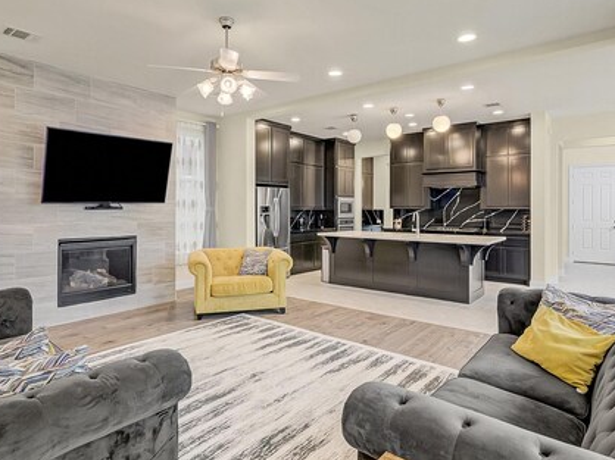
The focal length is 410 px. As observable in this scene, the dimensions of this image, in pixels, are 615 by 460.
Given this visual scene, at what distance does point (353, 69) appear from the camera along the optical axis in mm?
4551

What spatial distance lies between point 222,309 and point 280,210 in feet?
10.0

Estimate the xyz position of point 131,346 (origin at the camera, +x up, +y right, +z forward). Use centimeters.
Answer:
(-108, -166, 372)

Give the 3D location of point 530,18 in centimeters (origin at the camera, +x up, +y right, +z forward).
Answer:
(173, 178, 342)

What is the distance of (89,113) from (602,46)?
524 centimetres

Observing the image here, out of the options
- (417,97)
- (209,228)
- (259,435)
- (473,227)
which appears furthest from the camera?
(473,227)

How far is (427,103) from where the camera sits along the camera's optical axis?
6.05m

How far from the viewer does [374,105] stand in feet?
19.7

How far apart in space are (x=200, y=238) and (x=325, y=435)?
189 inches

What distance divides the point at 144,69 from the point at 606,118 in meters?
7.44

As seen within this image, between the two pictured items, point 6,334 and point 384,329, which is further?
point 384,329

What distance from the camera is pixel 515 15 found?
335 centimetres

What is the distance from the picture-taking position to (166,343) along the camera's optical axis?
3.83 metres

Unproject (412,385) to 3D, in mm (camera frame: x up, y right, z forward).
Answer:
(-1113, 734, 3128)

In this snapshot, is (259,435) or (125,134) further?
(125,134)

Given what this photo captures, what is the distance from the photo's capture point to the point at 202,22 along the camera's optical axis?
3.16m

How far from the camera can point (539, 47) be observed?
4.03 meters

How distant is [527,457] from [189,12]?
3.28 metres

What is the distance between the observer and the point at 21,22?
3.06 metres

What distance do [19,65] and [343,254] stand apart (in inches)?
203

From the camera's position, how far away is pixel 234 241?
6.85 m

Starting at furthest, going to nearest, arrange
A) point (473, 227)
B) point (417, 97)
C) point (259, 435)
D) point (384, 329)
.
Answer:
point (473, 227)
point (417, 97)
point (384, 329)
point (259, 435)

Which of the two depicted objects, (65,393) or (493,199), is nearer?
(65,393)
